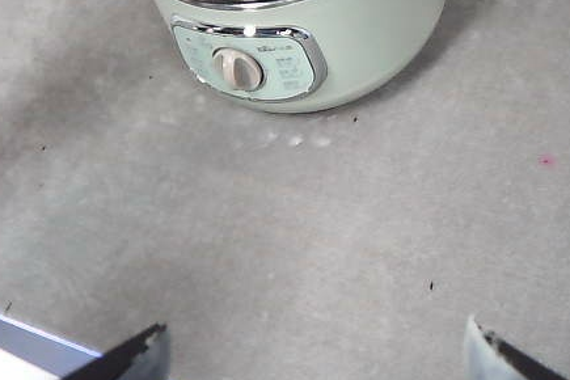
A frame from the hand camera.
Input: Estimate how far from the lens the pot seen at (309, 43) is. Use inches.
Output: 16.5 inches
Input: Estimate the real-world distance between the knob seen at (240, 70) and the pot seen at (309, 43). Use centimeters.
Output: 5.7 centimeters
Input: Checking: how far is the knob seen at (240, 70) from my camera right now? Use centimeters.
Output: 43.7 centimeters
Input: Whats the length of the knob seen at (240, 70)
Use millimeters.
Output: 40 millimeters
